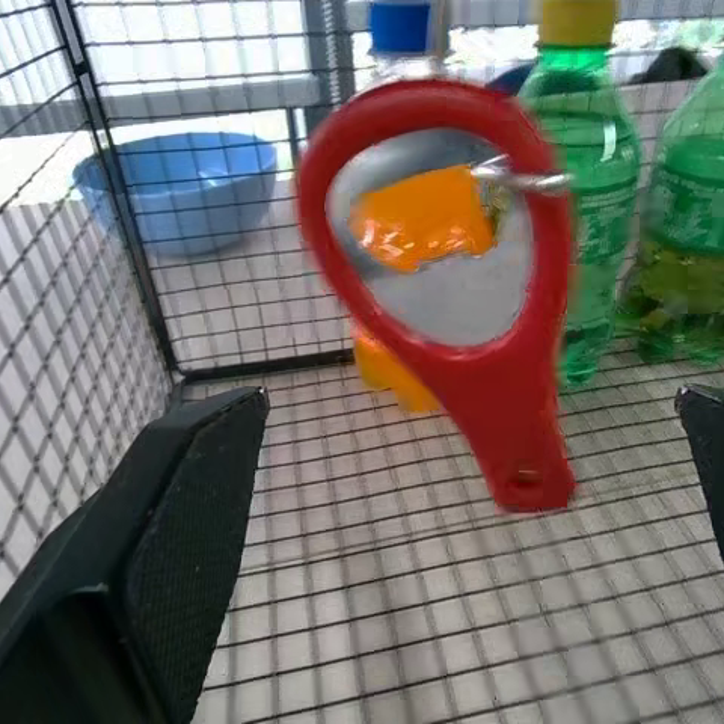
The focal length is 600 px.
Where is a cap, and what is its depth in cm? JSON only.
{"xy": [575, 23], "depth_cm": 20.9}
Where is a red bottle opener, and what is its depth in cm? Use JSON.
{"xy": [493, 385], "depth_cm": 11.5}
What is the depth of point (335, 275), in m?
0.104
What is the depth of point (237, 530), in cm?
8.2
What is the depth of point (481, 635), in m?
0.192
